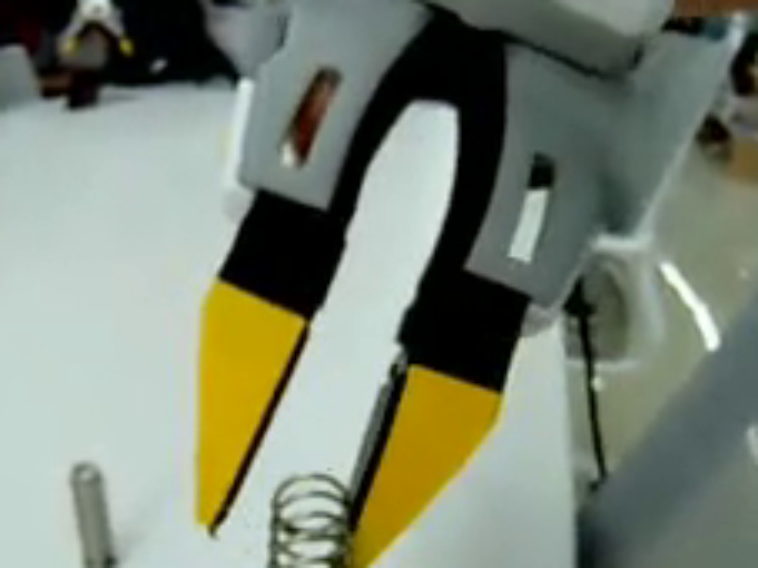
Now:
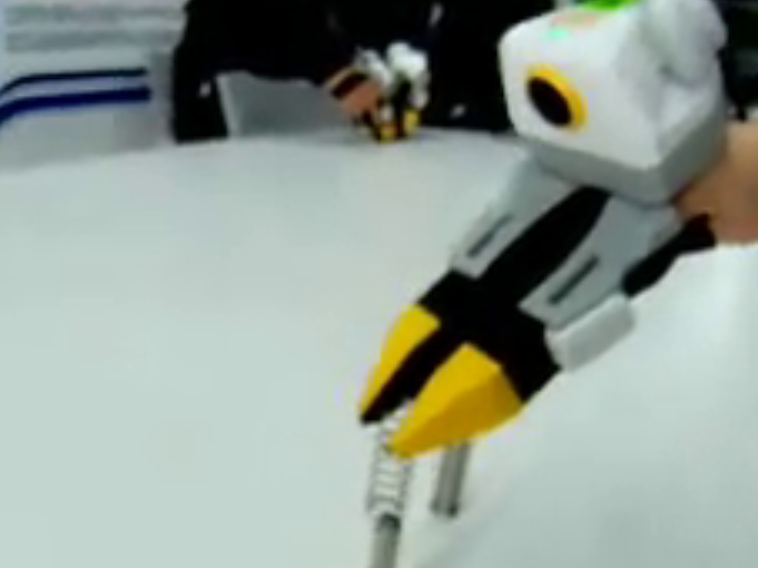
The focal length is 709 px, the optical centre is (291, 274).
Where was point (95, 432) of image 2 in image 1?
out of view
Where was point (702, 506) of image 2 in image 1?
hidden
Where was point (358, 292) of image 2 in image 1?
[20, 295]
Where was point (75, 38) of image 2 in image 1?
out of view
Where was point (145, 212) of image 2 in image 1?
out of view
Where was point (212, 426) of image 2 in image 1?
out of view
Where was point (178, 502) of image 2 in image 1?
out of view
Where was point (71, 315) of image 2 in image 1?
out of view
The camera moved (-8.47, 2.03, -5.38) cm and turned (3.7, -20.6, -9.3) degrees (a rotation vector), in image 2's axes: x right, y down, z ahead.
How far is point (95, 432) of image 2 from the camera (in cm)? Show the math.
Match in image 1: out of view, so can't triangulate
Depth ≈ 42.4 cm
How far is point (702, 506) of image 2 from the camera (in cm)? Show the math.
Match in image 1: hidden, so can't triangulate
Depth ≈ 36.4 cm
